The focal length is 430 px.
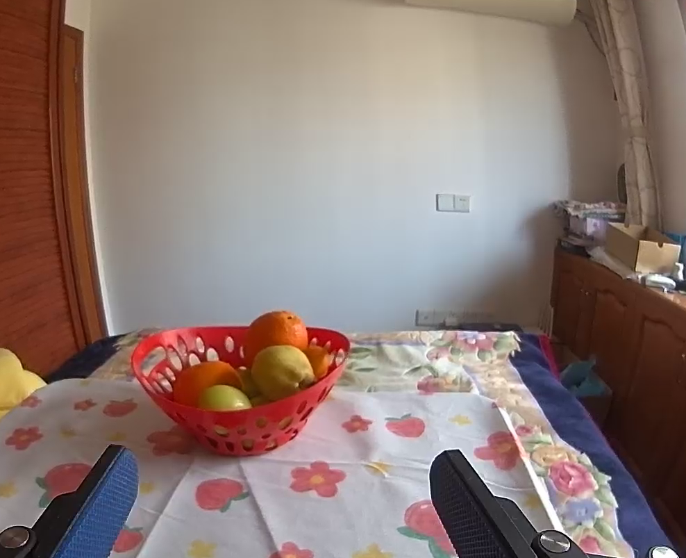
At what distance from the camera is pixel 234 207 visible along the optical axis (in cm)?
212.7

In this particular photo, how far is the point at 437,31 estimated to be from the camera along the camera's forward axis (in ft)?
6.173

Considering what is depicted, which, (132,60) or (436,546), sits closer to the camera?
(436,546)

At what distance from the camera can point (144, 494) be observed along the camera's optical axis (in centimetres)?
34.5

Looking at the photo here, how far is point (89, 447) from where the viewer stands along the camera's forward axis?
16.06 inches

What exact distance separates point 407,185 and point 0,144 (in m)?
1.736

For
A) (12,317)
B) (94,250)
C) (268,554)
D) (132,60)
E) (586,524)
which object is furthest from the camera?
(94,250)

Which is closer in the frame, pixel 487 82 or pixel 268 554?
pixel 268 554

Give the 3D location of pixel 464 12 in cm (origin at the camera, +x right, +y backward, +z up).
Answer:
(67.0, -184.5, 138.7)

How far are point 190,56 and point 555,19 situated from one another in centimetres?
191.9

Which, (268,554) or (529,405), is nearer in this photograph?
(268,554)

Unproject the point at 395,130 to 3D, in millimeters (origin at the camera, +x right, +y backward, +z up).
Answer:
(270, -2016, 732)

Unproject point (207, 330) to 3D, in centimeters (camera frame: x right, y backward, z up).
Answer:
(-18.1, -55.1, -6.7)

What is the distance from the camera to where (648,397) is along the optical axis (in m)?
1.230

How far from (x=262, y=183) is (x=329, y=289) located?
0.638 meters

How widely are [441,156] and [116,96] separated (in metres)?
1.750

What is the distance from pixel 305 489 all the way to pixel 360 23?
212.8 cm

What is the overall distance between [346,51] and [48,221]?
1567 mm

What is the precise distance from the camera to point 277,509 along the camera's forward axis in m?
0.344

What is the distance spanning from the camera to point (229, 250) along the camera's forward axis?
2.181 m

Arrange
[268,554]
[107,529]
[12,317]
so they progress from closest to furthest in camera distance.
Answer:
[107,529], [268,554], [12,317]

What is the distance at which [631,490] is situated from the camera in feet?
2.242

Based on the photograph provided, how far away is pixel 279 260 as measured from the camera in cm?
218.9
